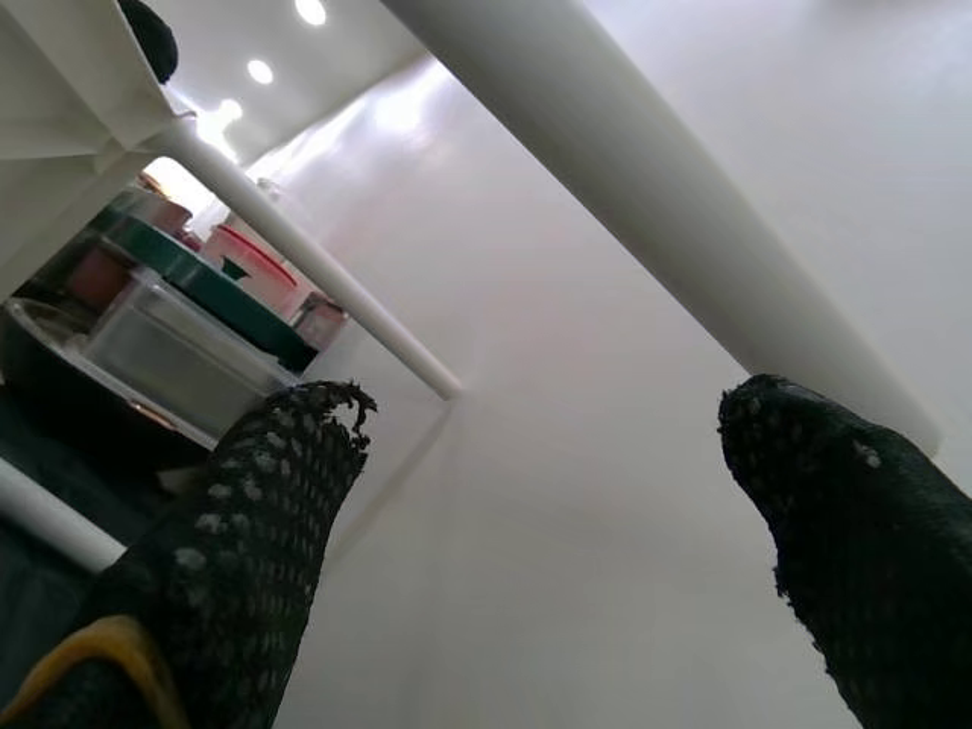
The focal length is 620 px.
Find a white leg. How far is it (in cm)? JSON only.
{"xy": [217, 173], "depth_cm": 49.1}
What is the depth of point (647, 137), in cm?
14.8
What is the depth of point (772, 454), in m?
0.09
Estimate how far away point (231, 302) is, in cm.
90.4
